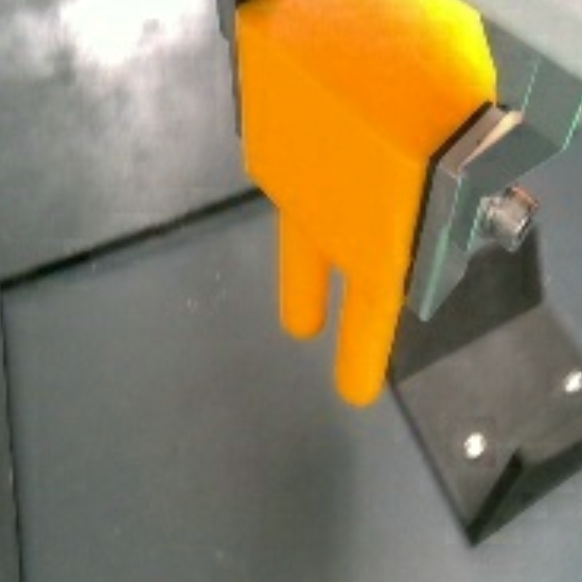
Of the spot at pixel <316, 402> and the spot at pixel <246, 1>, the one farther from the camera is the spot at pixel <316, 402>.
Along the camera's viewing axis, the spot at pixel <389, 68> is 12.3 cm out.
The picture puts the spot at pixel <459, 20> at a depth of 13.7 cm.
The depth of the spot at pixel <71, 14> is 32.4 cm.
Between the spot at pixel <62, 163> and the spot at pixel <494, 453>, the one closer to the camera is the spot at pixel <494, 453>.
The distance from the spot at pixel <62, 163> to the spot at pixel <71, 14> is 7.3 cm.
